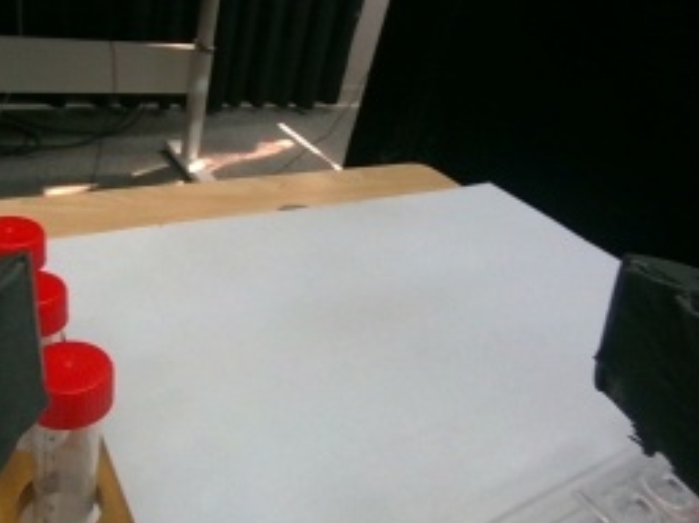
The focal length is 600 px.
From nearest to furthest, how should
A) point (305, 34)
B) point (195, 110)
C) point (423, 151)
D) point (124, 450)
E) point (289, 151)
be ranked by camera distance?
point (124, 450)
point (423, 151)
point (195, 110)
point (289, 151)
point (305, 34)

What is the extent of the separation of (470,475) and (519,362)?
0.119 m

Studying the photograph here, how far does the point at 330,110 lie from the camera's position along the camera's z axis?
108.70 inches

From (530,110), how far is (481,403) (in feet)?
3.630

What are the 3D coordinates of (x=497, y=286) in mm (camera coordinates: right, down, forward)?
(117, 20, 503)

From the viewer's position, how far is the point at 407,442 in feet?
1.079

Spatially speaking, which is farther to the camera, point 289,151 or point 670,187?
point 289,151

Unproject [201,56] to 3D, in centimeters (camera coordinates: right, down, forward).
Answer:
(-43.9, -61.1, 171.4)

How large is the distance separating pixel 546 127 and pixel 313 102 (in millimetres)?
1528

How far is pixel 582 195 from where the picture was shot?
4.145ft

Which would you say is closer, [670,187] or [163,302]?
[163,302]

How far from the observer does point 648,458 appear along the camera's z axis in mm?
373

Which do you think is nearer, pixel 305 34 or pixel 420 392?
pixel 420 392

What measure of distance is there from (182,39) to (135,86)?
1.593 ft

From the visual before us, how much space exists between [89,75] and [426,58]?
3.071 feet

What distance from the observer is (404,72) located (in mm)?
1553

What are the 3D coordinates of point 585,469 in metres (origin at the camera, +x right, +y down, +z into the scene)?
(0.129, 0.115, 0.352)

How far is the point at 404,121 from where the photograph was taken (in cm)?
161.7

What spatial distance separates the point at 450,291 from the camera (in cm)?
47.5

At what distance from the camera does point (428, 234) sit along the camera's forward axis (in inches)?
21.70

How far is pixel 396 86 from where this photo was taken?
1.574 metres

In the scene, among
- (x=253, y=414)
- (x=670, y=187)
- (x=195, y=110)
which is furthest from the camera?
(x=195, y=110)

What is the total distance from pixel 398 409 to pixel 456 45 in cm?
135.0
